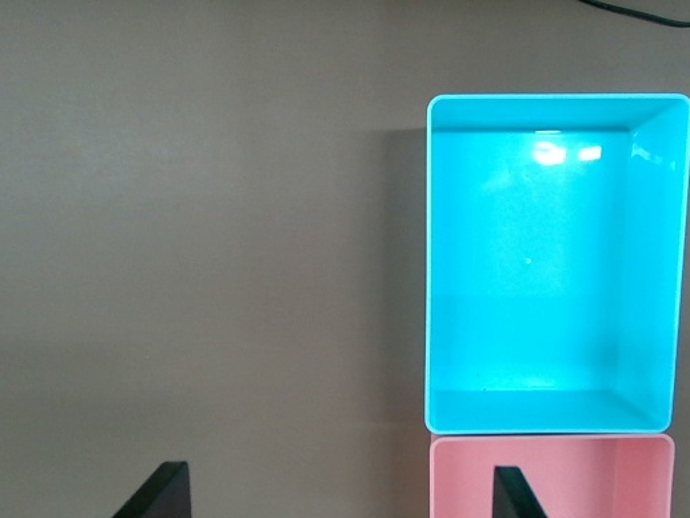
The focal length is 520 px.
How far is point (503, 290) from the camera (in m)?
0.588
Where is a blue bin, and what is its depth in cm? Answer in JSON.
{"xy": [558, 192], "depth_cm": 57.4}
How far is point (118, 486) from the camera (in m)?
0.624
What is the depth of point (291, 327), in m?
0.598
